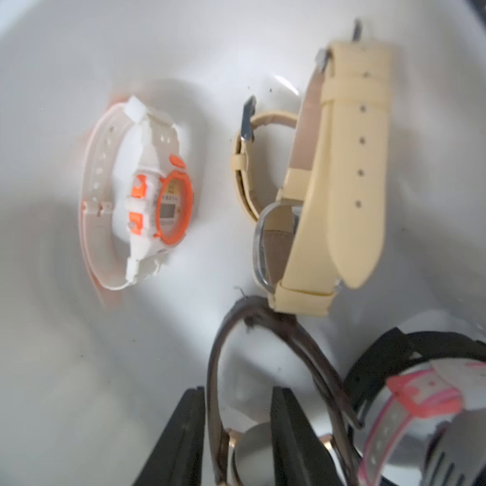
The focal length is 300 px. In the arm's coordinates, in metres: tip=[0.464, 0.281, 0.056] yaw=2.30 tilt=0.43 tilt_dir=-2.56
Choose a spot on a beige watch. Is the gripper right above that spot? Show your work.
Beige watch: pixel (310, 266)
Where the gripper would land: (238, 349)
Offset right in the picture ≈ 0.018 m
Offset up in the picture ≈ 0.041 m
Picture right, in the arm's axes = (cos(yaw), sin(yaw)) = (cos(2.30), sin(2.30)) = (-0.666, 0.746)
Picture up, in the arm's axes = (-sin(yaw), cos(yaw)) = (-0.746, -0.666)
Move = offset right × picture right + offset up × picture up = 0.018 × (-0.666, 0.746) + 0.041 × (-0.746, -0.666) = (-0.043, -0.014) m
Target = tip + move = (0.464, 0.281) + (-0.043, -0.014) = (0.421, 0.267) m
Distance to move = √((-0.043)² + (-0.014)²) = 0.045 m
Lined up (within 0.02 m)? 0.045 ≥ 0.02, so no
